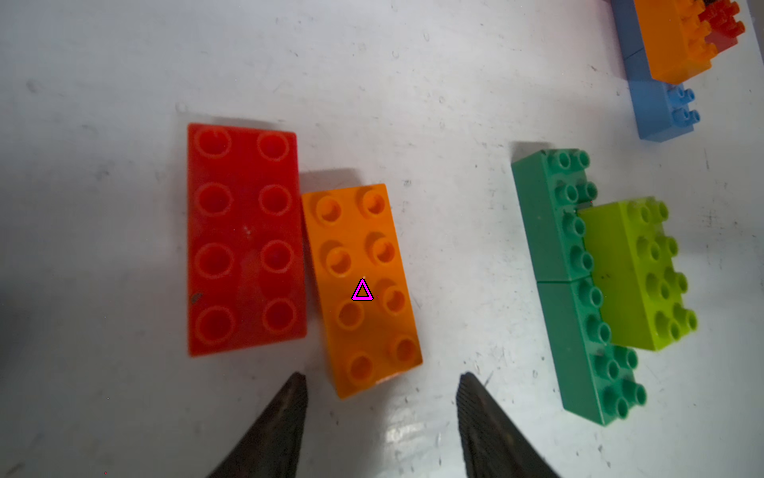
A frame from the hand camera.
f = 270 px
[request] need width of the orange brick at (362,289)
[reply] around 31 mm
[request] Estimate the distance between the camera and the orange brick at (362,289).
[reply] around 91 mm
